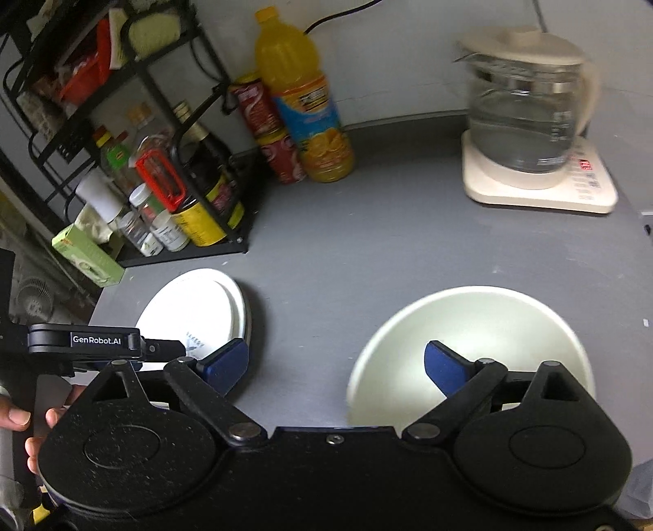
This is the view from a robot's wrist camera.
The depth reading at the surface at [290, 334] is 336 mm.
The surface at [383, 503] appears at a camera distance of 39 mm.
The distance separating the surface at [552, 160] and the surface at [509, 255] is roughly 126 mm.
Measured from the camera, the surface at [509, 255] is 300 mm away.
